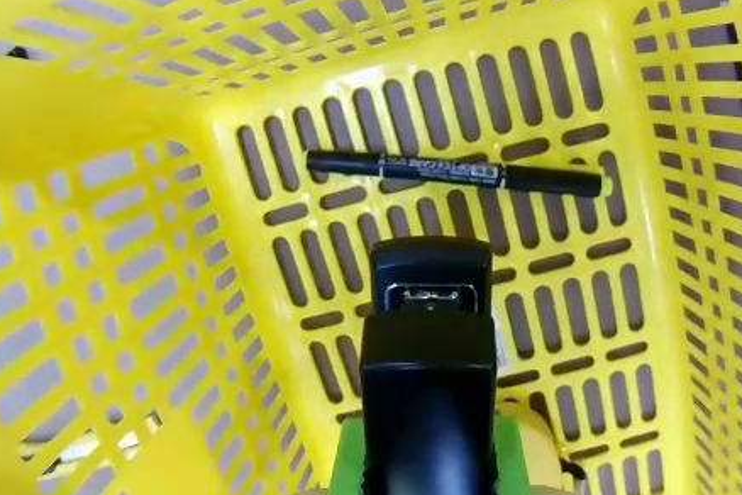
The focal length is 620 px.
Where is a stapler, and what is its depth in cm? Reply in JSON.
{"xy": [427, 436], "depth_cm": 11.5}
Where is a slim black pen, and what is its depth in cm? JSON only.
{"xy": [454, 170], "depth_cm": 25.6}
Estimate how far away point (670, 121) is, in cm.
22.6
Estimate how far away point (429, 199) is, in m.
0.27
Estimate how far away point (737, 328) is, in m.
0.22
